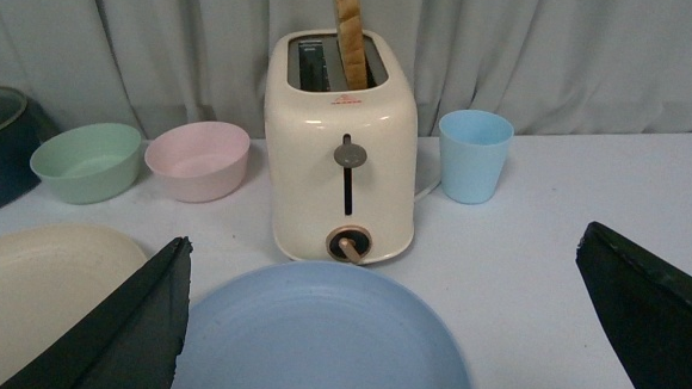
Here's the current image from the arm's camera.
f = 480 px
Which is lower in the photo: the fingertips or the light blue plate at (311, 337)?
The light blue plate at (311, 337)
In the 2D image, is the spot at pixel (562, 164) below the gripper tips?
No
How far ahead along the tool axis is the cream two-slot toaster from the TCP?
9.2 inches
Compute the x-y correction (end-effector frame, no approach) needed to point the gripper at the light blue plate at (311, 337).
Left by 0.8 inches, down by 10.2 inches
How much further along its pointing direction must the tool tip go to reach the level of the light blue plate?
6.7 inches
